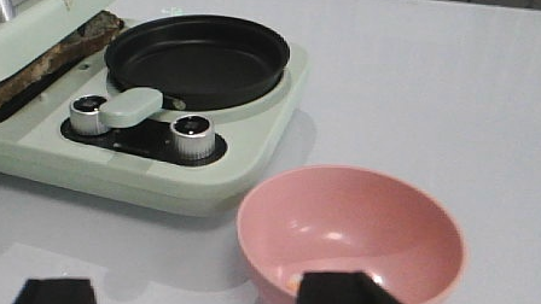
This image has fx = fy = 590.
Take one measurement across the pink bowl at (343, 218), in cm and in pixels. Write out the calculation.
Actual size ≈ 13.0 cm
Edge pixels: (241, 244), (462, 238)
Apparent size = √((462 − 241)² + (244 − 238)²) = 221 px
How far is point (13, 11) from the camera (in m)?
0.460
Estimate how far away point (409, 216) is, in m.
0.390
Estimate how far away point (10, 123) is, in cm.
47.1
